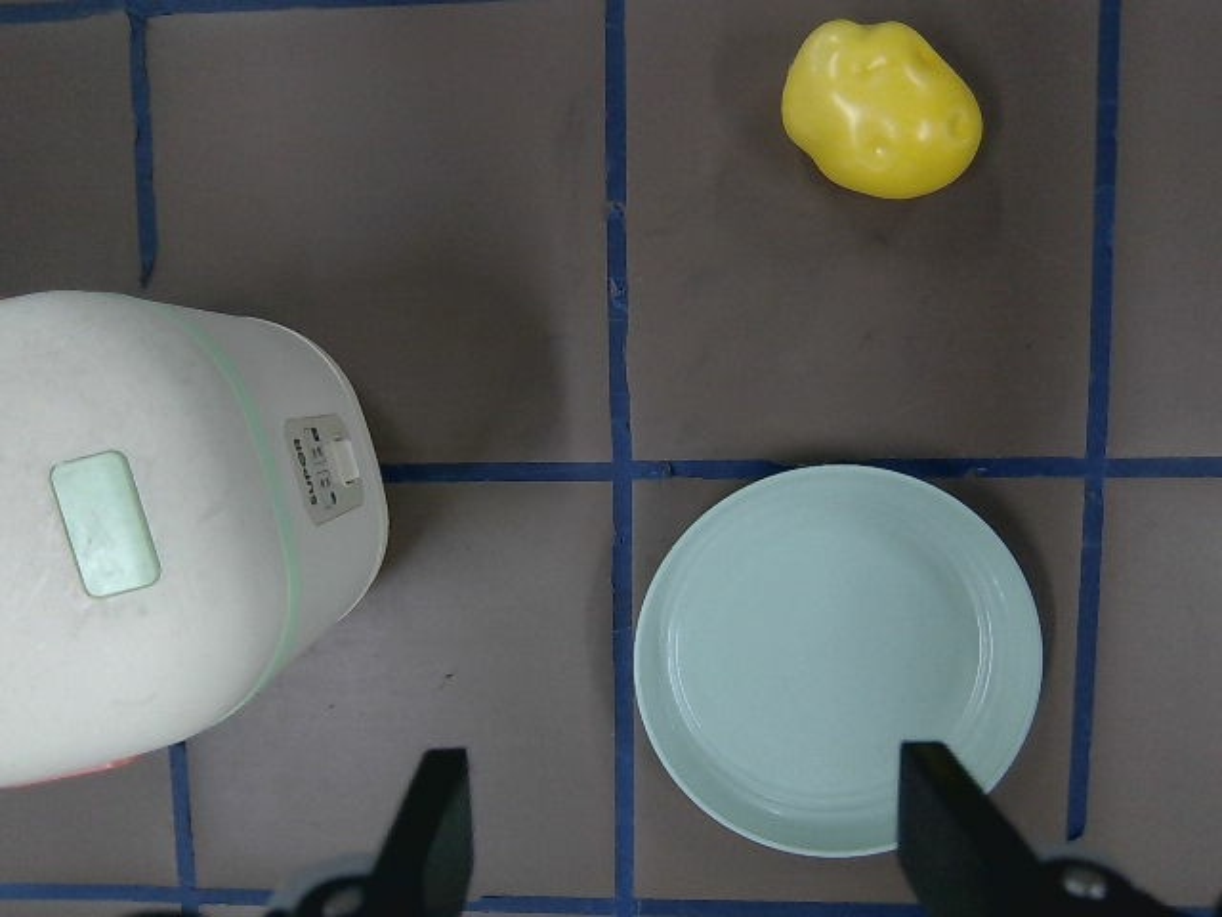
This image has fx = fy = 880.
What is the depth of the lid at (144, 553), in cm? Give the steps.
Actual size ≈ 15.3 cm
Edges: (144, 302), (144, 749)
Size in the image = 749 − 302 = 447 px
Depth = focal length × actual size ÷ size in the image = 880 × 15.3 ÷ 447 = 30.1 cm
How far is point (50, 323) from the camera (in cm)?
28.3
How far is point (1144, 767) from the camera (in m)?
0.463
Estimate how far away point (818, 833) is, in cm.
46.1
